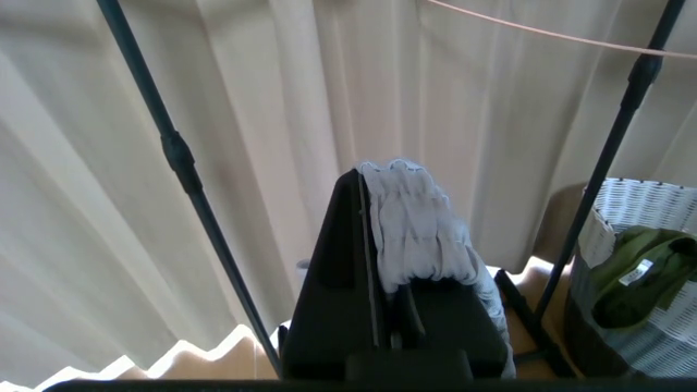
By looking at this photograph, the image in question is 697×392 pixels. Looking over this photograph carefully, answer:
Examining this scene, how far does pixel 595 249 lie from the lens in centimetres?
78.2

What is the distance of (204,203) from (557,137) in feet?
2.360

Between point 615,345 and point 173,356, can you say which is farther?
point 173,356

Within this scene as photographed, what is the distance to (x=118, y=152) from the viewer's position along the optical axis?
1.854 ft

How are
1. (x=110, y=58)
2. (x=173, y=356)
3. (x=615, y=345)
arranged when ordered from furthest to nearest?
(x=173, y=356)
(x=615, y=345)
(x=110, y=58)

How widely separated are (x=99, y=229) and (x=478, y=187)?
79.7cm

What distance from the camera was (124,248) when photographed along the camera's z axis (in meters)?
0.722

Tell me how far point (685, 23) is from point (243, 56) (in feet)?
2.535

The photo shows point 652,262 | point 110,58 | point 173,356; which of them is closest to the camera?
point 110,58

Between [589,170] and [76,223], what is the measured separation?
3.631ft

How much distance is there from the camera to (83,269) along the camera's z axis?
0.717 m

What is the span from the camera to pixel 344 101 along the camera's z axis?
0.605 metres

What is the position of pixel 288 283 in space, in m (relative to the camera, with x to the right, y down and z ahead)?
(-0.140, 0.215, 0.872)

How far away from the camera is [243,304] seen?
0.724 m

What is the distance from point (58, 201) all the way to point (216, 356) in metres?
0.674

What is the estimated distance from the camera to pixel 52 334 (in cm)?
83.6

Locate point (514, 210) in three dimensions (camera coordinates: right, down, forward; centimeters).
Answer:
(42.3, 3.5, 87.3)

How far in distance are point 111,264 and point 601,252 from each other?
1050 mm

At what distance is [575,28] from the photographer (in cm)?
59.8

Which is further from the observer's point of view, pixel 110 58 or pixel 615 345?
pixel 615 345

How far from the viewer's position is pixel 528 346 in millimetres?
1025

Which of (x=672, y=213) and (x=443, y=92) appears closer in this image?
(x=443, y=92)

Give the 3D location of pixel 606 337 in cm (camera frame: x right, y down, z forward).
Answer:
(60.8, 32.6, 80.7)
